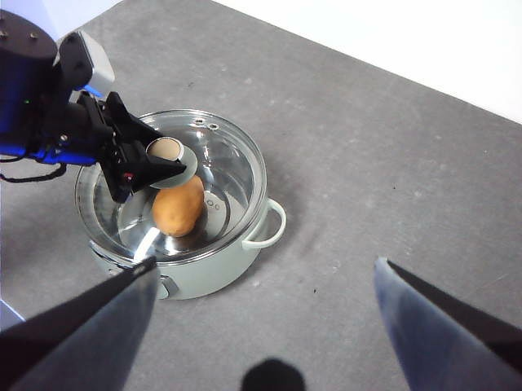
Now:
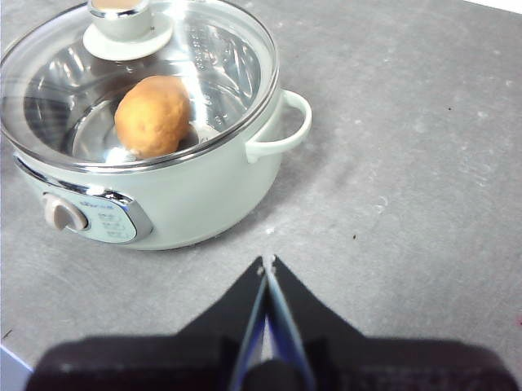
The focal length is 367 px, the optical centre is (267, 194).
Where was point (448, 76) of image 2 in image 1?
[397, 158]
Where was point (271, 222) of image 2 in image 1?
[257, 277]
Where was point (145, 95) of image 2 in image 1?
[174, 194]
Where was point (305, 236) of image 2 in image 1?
[281, 289]
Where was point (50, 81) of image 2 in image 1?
hidden
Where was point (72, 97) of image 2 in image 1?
hidden
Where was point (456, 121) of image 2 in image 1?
[397, 199]
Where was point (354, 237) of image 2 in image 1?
[314, 291]
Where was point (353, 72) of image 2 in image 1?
[326, 151]
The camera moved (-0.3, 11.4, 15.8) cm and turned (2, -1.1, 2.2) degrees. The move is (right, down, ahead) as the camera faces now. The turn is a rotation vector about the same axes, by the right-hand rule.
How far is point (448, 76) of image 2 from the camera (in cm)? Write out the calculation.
Same point in image 1: (397, 158)
Lens distortion: small
Corrected for the turn = (397, 158) rotated by (-2, 1.1, -2.2) degrees = (403, 166)
Disparity in y = 166 - 76 = 90 px
Pixels from centre = 166 - 194 = -28 px
Depth = (focal length * move down - pixels from centre * move ahead) / disparity = (367 * 11.4 - (-28) * 15.8) / 90 = (4183.8 - (-442.4)) / 90 = 4626.2 / 90 = 51.4 cm
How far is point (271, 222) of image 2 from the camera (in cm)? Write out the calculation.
Same point in image 1: (257, 277)
Lens distortion: small
Corrected for the turn = (257, 277) rotated by (-2, 1.1, -2.2) degrees = (267, 291)
Disparity in y = 291 - 222 = 69 px
Pixels from centre = 291 - 194 = 97 px
Depth = (focal length * move down - pixels from centre * move ahead) / disparity = (367 * 11.4 - 97 * 15.8) / 69 = (4183.8 - 1532.6) / 69 = 2651.2 / 69 = 38.4 cm
